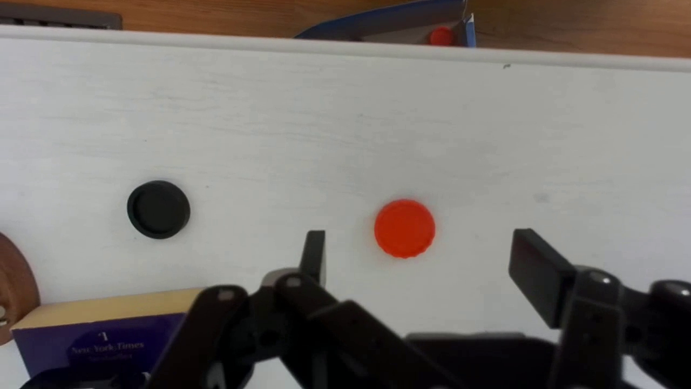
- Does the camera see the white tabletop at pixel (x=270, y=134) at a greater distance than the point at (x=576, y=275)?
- Yes.
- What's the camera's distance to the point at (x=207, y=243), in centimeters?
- The camera is 22.2 cm from the point at (x=207, y=243).
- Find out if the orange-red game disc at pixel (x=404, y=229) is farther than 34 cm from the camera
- No.
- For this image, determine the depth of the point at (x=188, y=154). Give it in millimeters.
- Estimated at 210 mm.
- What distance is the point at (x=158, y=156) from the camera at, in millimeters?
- That's 211 mm.
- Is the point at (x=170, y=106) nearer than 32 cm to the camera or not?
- Yes.
